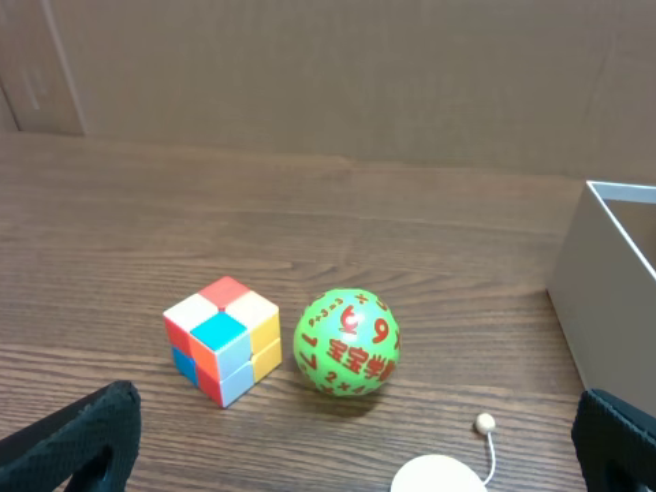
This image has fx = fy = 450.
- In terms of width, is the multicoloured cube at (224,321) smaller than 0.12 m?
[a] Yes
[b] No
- a
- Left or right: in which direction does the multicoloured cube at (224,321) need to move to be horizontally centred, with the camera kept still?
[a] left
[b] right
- b
